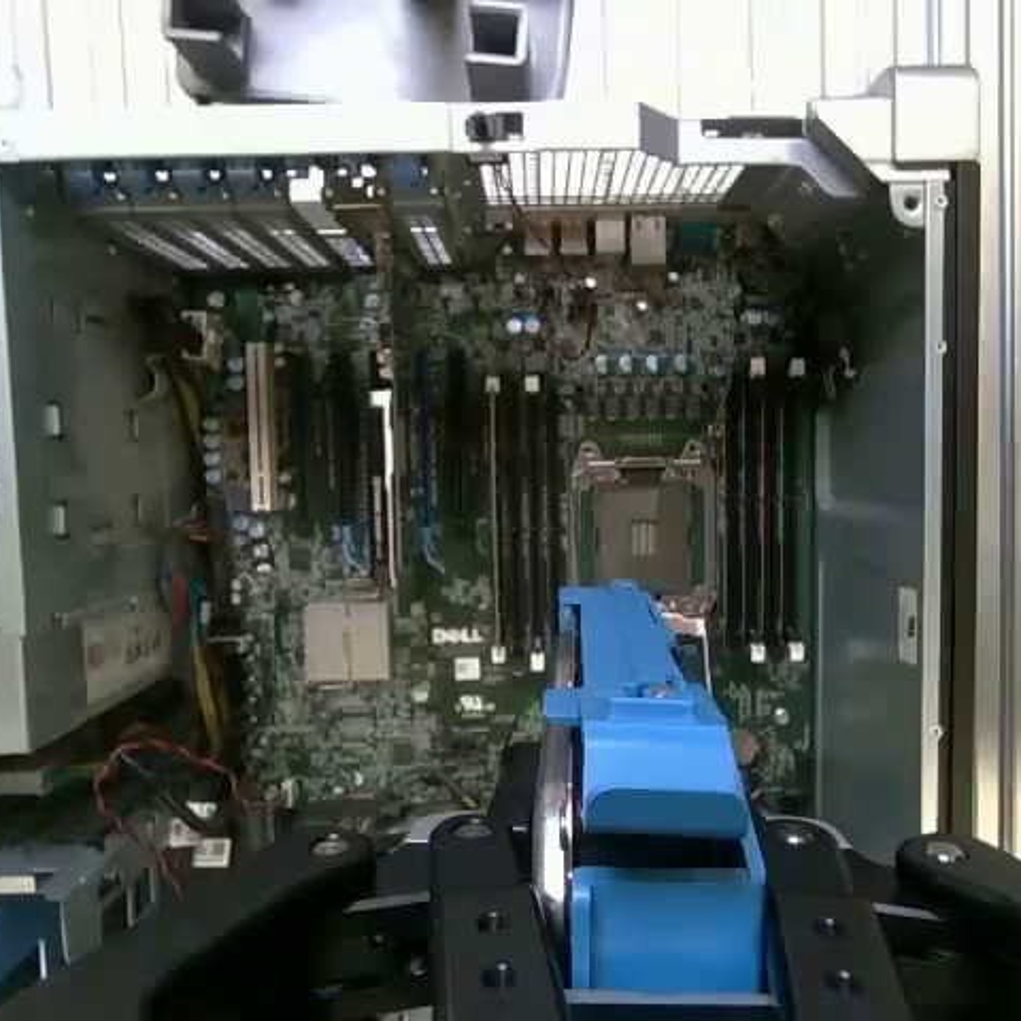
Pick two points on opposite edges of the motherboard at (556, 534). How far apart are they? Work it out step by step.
Real span ~ 31.3 cm
Opposite edges: (226, 566), (809, 511)
Apparent span = sqrt((809 - 226)**2 + (566 - 511)**2) = 586 px
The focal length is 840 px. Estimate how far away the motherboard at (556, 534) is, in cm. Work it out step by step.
Depth = focal length * real span / apparent span = 840 * 31.3 / 586 = 44.9 cm
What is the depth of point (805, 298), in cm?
44.1
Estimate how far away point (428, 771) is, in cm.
45.6
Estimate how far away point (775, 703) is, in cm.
45.8
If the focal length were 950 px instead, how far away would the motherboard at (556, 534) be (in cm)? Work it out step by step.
Depth = focal length * real span / apparent span = 950 * 31.3 / 586 = 50.7 cm
